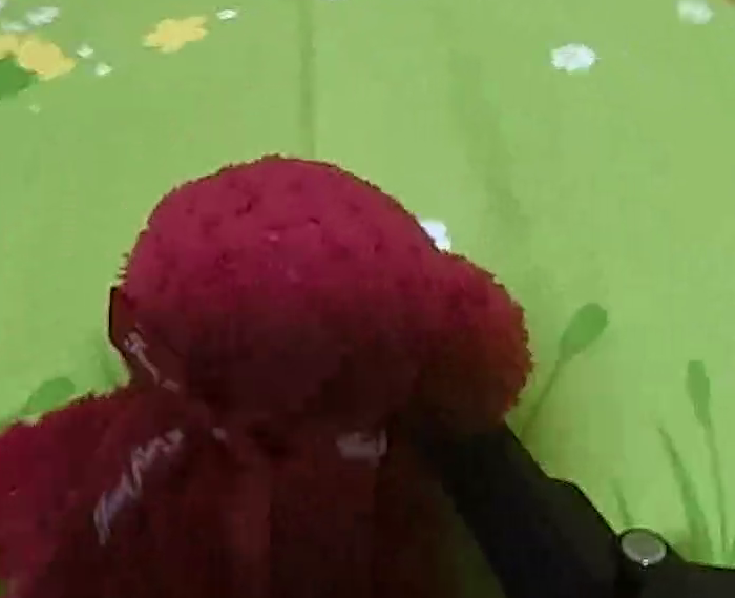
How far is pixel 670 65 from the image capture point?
0.539ft

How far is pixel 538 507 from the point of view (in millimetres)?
89

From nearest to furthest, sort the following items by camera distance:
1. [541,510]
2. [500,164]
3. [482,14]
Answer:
[541,510], [500,164], [482,14]

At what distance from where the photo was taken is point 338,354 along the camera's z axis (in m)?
0.096

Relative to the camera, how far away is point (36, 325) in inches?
5.80

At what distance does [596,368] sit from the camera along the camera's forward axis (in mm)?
132

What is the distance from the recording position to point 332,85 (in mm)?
172

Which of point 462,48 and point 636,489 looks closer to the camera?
point 636,489

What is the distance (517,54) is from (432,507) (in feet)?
0.407

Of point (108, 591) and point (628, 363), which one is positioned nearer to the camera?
point (108, 591)

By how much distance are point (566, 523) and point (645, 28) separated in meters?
0.150

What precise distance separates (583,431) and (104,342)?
0.110 metres

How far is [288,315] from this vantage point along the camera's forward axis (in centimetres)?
9.5

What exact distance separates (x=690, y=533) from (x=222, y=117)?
6.16 inches

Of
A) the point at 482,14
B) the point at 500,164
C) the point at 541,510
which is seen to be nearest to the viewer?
the point at 541,510

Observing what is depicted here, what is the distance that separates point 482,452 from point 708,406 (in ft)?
0.201

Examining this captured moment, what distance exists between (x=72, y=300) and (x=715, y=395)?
0.154m

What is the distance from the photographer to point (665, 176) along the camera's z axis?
0.491ft

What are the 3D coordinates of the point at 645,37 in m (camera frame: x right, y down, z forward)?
(0.087, -0.072, 0.170)

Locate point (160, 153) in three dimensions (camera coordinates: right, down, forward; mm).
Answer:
(-56, -40, 167)

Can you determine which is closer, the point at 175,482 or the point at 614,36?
the point at 175,482

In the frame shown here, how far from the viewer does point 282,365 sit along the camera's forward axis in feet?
0.310

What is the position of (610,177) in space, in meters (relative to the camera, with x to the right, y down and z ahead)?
(0.062, -0.028, 0.151)
